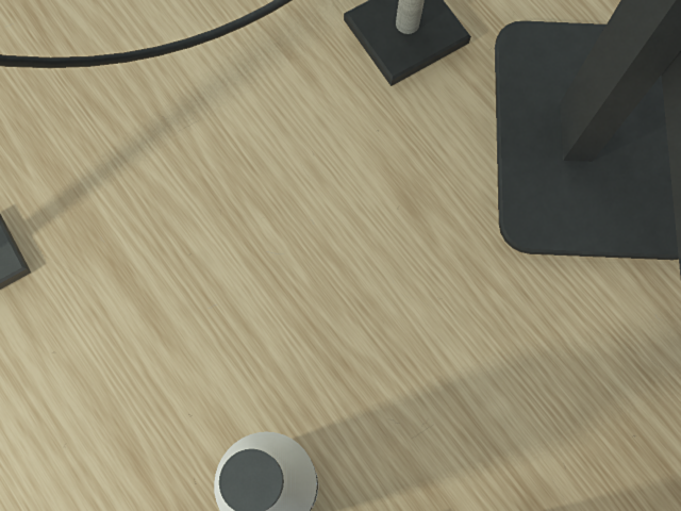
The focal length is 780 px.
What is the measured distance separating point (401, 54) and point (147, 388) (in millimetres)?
356

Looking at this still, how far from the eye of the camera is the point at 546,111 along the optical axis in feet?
2.215

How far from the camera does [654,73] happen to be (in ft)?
1.720

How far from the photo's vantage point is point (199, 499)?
585 millimetres

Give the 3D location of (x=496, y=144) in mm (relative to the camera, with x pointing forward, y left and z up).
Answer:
(676, -136, 97)

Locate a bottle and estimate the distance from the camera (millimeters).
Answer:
(264, 477), 369 millimeters

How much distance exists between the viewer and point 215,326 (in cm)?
62.5

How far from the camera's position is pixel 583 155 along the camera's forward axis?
65.2 cm

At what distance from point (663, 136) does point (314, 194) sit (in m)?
0.305

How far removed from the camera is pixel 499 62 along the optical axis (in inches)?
27.12

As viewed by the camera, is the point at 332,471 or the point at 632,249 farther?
the point at 632,249

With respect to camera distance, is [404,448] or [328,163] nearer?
[404,448]

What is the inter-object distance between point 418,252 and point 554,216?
0.117 metres

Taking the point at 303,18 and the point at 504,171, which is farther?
the point at 303,18

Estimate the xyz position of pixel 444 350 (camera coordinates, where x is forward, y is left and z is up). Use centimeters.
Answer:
(62.2, -8.3, -7.6)

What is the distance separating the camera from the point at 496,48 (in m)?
0.695

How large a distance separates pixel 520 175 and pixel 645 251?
0.391 feet

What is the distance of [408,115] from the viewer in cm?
68.3
